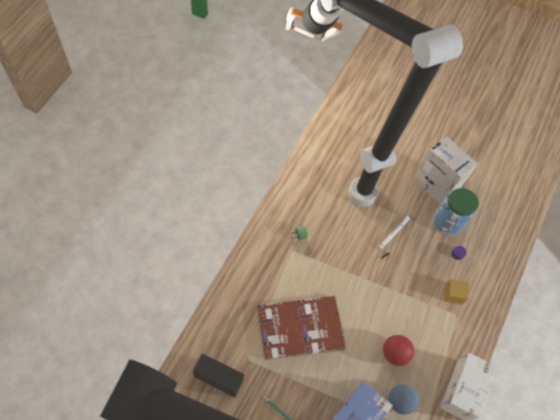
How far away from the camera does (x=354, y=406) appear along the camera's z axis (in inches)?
52.31

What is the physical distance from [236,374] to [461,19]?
132.7cm

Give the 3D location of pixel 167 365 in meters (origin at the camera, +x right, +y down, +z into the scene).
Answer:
(-0.269, 0.372, 1.406)

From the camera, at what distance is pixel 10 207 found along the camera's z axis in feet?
8.293

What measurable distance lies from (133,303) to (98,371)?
29.4 centimetres

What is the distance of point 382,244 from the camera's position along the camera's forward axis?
1.577 meters

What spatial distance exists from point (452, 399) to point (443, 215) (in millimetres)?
454

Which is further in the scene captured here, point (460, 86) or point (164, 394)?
point (460, 86)

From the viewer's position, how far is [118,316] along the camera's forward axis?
2353 mm

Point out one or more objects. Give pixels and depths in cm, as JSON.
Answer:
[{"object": "box", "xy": [468, 387], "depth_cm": 136.4}, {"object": "block", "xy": [218, 375], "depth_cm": 133.5}, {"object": "jar", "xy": [456, 211], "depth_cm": 150.5}]

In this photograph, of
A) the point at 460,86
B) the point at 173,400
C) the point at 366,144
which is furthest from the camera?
the point at 460,86

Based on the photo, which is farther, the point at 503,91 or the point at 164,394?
the point at 503,91

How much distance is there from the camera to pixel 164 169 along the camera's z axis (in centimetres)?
266.6

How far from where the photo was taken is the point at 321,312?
147.7cm

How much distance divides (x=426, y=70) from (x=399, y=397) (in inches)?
28.03

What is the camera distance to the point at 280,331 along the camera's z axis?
1447 mm

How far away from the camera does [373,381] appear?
1428mm

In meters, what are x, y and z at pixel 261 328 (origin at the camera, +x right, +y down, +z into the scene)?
(-0.045, 0.289, 1.447)
